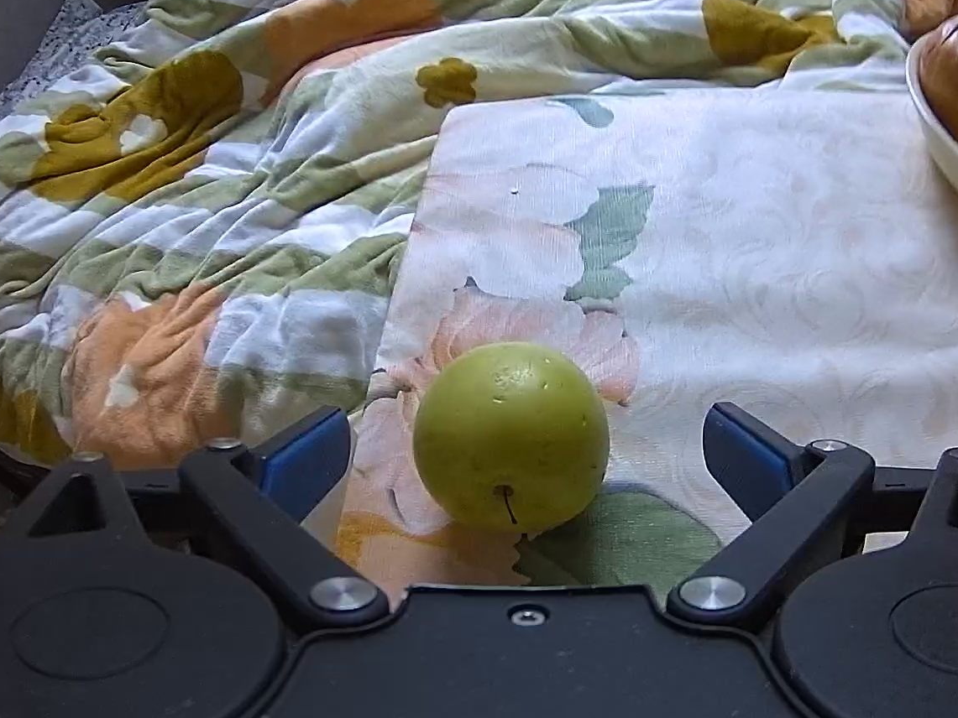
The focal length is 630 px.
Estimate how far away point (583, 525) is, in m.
0.174
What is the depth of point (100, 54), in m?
0.757
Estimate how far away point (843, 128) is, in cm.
28.0
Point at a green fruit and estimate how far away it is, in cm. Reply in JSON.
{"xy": [511, 421], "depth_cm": 15.1}
